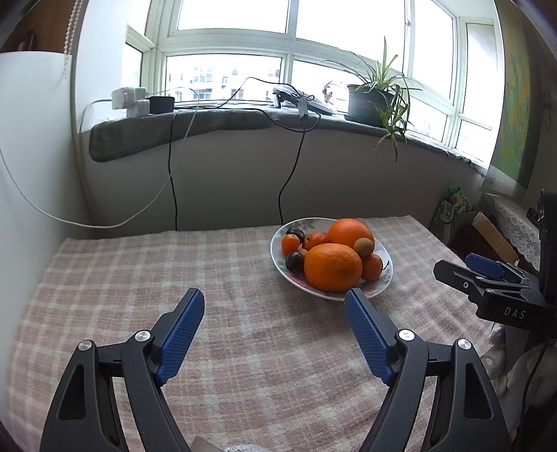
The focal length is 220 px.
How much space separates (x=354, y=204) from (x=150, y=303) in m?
0.555

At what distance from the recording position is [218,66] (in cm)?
92.6

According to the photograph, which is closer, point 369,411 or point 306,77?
point 369,411

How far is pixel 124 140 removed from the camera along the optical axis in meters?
0.357

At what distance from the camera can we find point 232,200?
49.0 centimetres

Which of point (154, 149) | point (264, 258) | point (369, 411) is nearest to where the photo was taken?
point (369, 411)

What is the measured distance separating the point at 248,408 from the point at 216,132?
1.481 ft

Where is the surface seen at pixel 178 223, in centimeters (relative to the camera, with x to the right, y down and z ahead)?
(-23.1, -0.8, 47.3)

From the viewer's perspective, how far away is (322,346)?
0.690 ft

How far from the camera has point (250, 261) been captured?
31.8 cm

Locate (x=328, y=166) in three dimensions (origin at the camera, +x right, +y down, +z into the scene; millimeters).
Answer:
(124, -146, 522)

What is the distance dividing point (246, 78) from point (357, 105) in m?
0.768

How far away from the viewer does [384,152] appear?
54.4 centimetres

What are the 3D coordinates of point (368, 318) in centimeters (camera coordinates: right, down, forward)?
(3.9, 4.0, 8.4)

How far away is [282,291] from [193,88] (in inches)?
45.94

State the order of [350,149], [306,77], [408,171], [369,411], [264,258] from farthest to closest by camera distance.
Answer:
[306,77]
[408,171]
[350,149]
[264,258]
[369,411]

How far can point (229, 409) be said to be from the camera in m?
0.140

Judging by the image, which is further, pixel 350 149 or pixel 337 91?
pixel 337 91

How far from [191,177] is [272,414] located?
17.23 inches

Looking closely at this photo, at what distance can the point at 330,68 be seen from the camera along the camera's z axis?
1.048m

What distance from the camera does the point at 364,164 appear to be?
54.7cm

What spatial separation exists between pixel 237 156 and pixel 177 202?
0.165 metres
